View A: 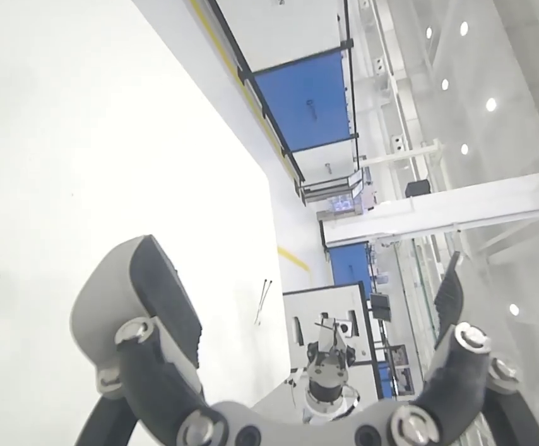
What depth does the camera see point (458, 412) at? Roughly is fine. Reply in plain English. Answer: By my estimate, point (458, 412) is 6 centimetres from the camera.
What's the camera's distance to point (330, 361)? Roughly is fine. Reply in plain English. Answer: The distance between the lens and point (330, 361) is 47 centimetres.
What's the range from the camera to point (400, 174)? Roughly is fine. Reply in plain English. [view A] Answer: The distance between the lens and point (400, 174) is 433 centimetres.
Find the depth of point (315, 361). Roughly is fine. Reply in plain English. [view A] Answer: In camera coordinates, point (315, 361) has a depth of 47 centimetres.
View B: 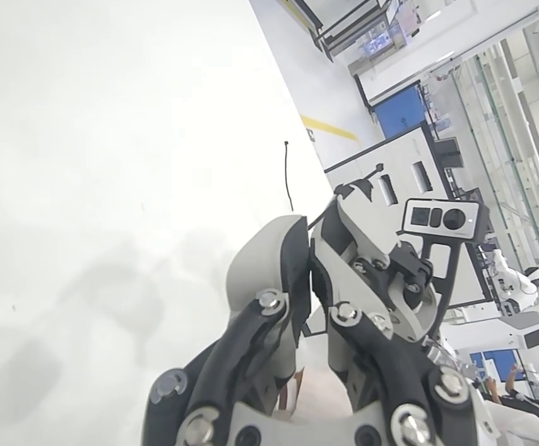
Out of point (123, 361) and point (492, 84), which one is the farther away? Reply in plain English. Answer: When point (123, 361) and point (492, 84) are compared by camera distance, the farther is point (492, 84).
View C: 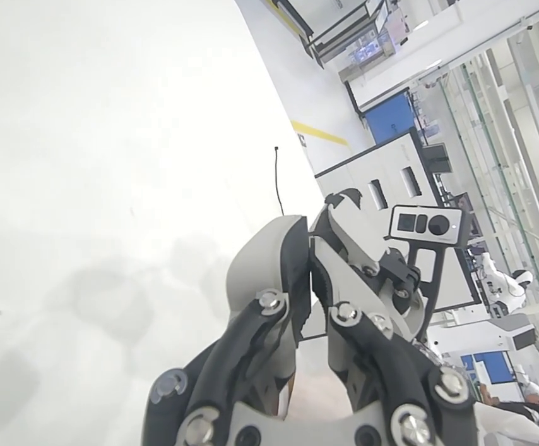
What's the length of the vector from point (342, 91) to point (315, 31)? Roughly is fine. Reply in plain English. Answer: A string stretched from point (342, 91) to point (315, 31) would measure 63 centimetres.
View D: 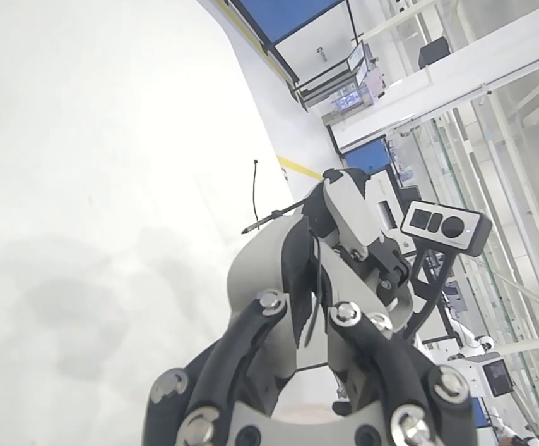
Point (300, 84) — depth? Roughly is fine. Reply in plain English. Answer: The depth of point (300, 84) is 281 centimetres.
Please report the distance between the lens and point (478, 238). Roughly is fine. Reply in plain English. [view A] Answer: Looking through the camera, point (478, 238) is about 373 centimetres away.
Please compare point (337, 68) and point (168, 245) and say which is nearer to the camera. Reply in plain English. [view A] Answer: Comparing point (337, 68) with point (168, 245), the nearer to the camera is point (168, 245).
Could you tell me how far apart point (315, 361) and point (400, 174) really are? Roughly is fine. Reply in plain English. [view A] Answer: In the real scene, point (315, 361) and point (400, 174) are separated by 451 centimetres, point to point.
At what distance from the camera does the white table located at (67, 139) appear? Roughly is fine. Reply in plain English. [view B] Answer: The image puts the white table located at (67, 139) at a depth of 21 centimetres.
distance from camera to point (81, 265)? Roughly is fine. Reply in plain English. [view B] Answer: The distance from the camera to point (81, 265) is 19 centimetres.
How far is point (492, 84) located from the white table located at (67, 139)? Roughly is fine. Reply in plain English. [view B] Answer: Straight-line distance, point (492, 84) to the white table located at (67, 139): 458 centimetres.
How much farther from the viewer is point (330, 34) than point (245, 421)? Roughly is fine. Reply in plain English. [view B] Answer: How much farther point (330, 34) is than point (245, 421) from the camera: 247 centimetres.
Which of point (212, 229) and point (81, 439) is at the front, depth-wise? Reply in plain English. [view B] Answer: Looking at point (212, 229) and point (81, 439), what sits nearer the lens is point (81, 439).
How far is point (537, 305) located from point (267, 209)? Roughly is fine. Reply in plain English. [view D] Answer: The distance from point (537, 305) to point (267, 209) is 477 centimetres.
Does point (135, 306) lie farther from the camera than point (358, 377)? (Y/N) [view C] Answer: Y.
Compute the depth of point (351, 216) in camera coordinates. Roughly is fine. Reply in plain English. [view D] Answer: From the lens, point (351, 216) is about 16 centimetres away.
